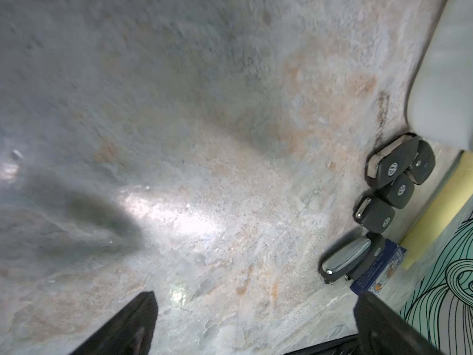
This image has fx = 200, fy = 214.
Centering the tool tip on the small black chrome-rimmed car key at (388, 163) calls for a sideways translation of 12.1 cm right.
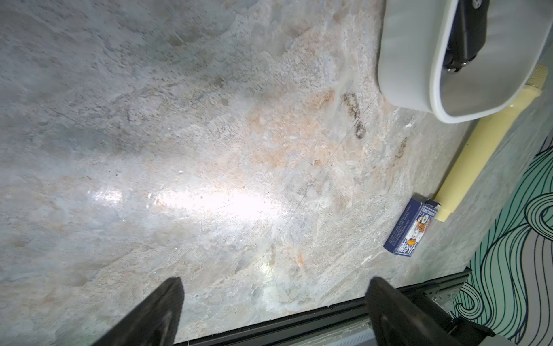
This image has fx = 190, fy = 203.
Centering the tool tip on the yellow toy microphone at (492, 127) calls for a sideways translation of 32.3 cm right.
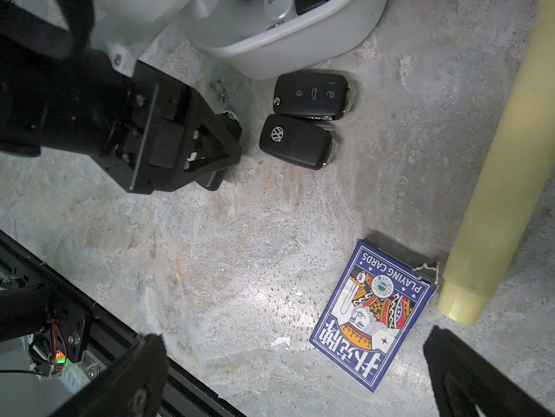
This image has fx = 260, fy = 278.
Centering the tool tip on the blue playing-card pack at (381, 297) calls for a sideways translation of 6.3 cm right.
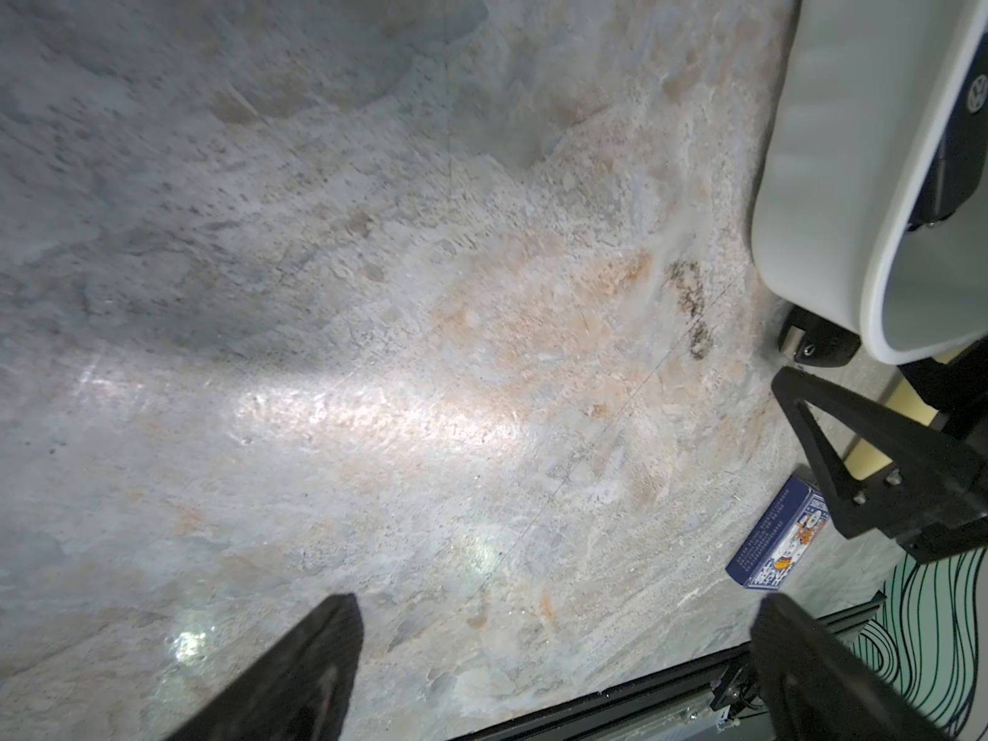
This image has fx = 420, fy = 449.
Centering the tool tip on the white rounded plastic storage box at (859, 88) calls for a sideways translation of 9.6 cm right.
